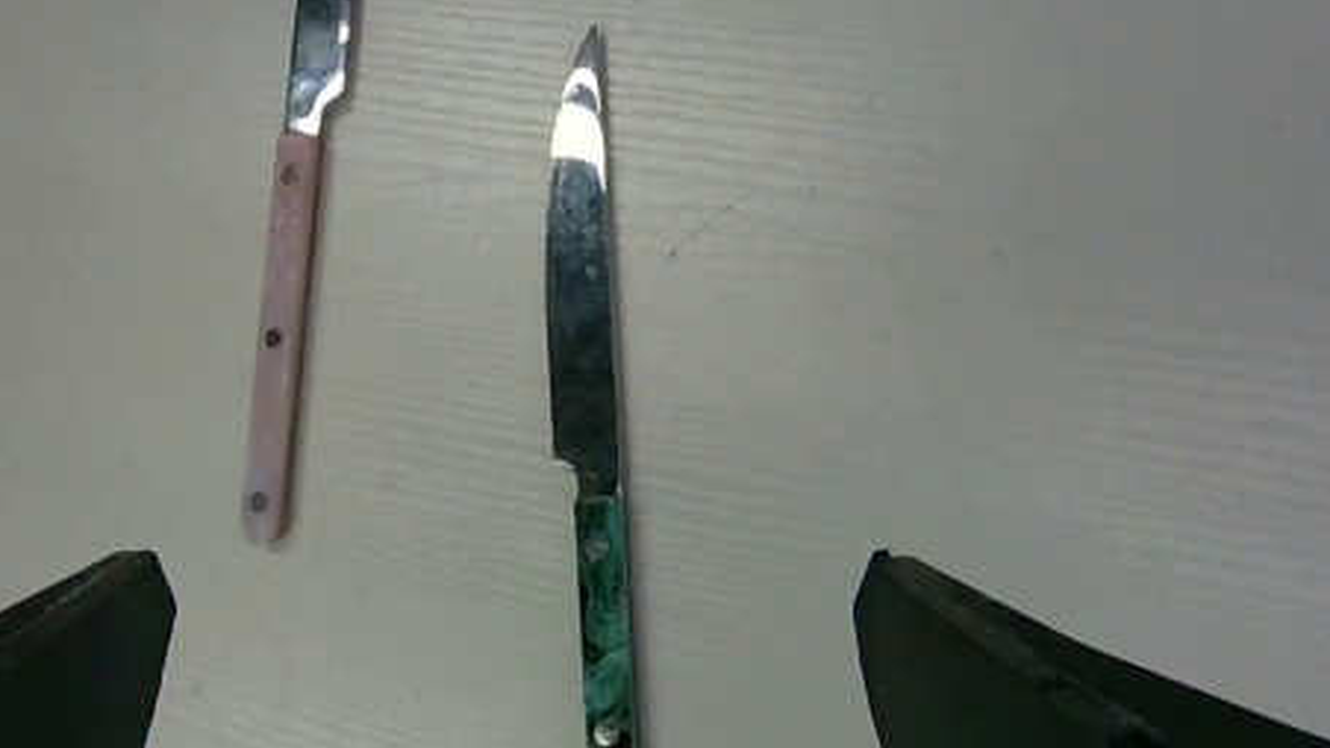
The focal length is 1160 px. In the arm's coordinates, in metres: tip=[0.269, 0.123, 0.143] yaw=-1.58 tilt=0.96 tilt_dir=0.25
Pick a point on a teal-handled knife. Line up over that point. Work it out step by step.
Teal-handled knife: pixel (598, 687)
Where the gripper would land: (716, 532)
Gap right in the picture ≈ -0.029 m
Gap up in the picture ≈ -0.038 m
Picture right, in the arm's axes = (cos(yaw), sin(yaw)) = (cos(-1.58), sin(-1.58)) = (-0.009, -1.000)
Picture up, in the arm's axes = (-sin(yaw), cos(yaw)) = (1.000, -0.009)
Move = gap right × picture right + gap up × picture up = -0.029 × (-0.009, -1.000) + (-0.038) × (1.000, -0.009) = (-0.038, 0.029) m
Goal = tip + move = (0.269, 0.123) + (-0.038, 0.029) = (0.231, 0.152) m
Distance to move = √((-0.038)² + 0.029²) = 0.048 m
Lined up to begin with (within 0.02 m)? 0.048 ≥ 0.02, so no
